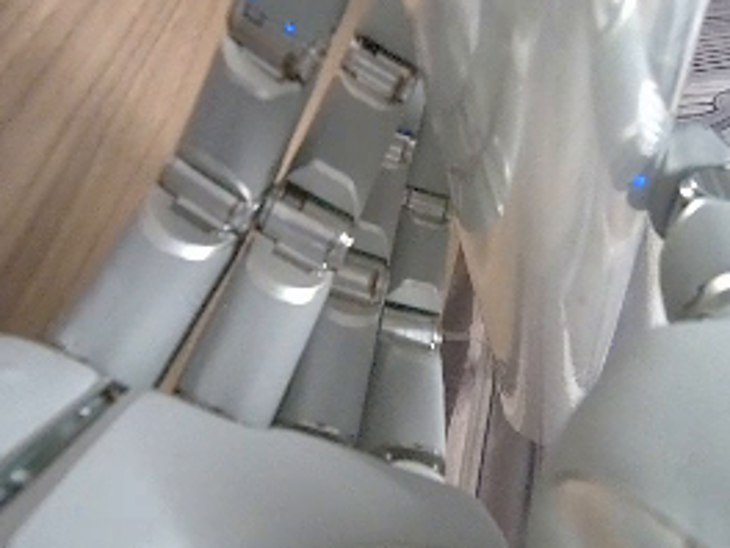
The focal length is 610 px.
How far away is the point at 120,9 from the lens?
0.655 feet

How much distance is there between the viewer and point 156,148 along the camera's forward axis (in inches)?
8.70

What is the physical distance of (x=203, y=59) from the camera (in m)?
0.24

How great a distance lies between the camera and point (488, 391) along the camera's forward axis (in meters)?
0.59

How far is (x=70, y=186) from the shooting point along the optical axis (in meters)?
0.19

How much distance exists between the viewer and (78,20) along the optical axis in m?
0.19

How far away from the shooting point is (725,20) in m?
0.79

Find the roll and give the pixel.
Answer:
(559,15)
